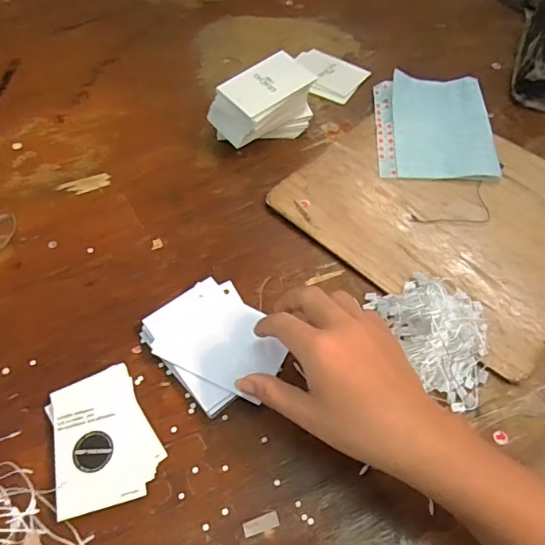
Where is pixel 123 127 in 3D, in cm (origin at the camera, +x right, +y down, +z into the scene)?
(-17.7, -17.3, 57.1)

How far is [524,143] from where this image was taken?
539mm

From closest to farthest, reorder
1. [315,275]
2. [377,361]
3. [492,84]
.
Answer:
[377,361] < [315,275] < [492,84]

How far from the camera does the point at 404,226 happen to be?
47.0 cm

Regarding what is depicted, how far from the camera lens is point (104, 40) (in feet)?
2.139

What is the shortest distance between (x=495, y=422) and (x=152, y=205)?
37.3cm

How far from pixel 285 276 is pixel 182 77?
13.02 inches

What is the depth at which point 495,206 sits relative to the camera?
48.1 cm

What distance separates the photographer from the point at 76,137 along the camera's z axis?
562 millimetres

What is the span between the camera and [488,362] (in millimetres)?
392

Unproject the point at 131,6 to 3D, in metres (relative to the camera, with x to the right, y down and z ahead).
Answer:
(-0.205, -0.384, 0.696)

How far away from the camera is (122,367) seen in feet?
1.314

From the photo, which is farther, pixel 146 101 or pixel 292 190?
pixel 146 101

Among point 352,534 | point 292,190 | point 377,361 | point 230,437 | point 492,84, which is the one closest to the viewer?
point 377,361

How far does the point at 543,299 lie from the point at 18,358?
457 millimetres

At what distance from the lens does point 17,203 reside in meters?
0.504

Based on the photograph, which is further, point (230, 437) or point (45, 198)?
point (45, 198)

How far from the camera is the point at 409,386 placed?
30.1 centimetres

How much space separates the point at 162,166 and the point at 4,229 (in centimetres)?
17.2

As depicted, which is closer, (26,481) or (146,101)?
(26,481)

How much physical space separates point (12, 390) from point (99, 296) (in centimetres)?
10.4

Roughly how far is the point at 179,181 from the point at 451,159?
11.49 inches

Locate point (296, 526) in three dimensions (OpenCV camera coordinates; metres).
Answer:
(0.017, 0.176, 0.335)
